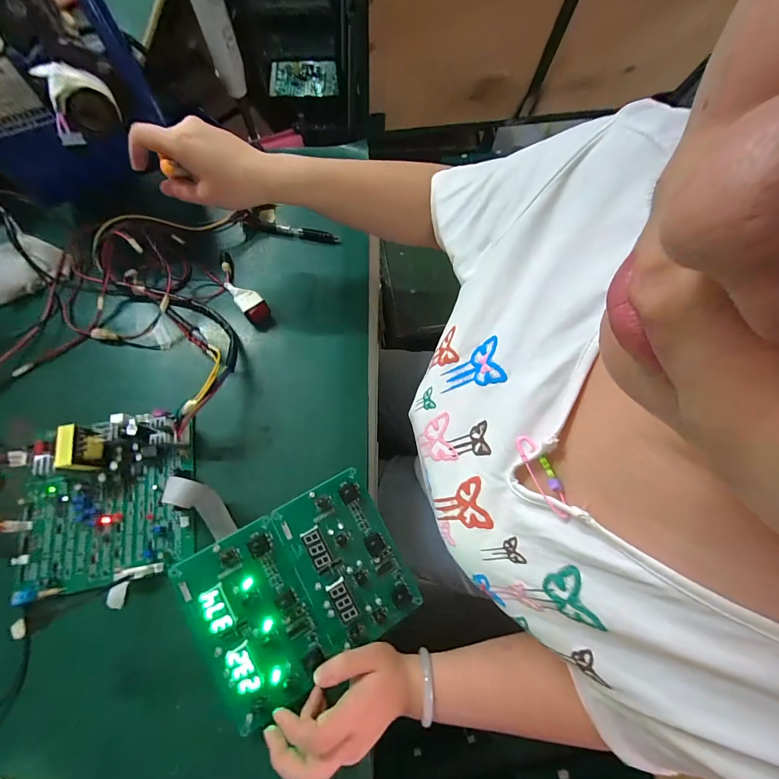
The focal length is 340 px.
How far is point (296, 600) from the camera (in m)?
0.334
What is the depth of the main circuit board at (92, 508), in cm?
35.9
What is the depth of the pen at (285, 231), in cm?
50.4
